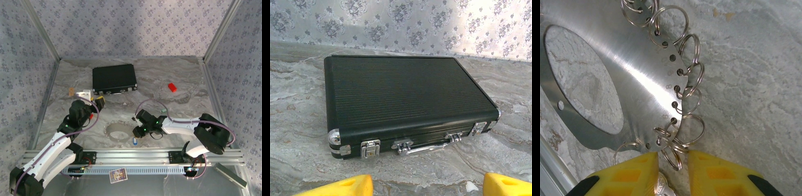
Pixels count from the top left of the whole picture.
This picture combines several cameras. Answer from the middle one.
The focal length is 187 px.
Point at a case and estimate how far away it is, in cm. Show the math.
Location: (403, 90)
Endpoints: (326, 106), (497, 106)
Apparent size = 497 - 326 = 171 px
True size: about 29.5 cm
Distance = focal length * true size / apparent size = 187 * 29.5 / 171 = 32.3 cm
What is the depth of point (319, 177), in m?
0.261
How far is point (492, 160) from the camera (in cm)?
35.4
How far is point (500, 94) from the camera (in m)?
0.519
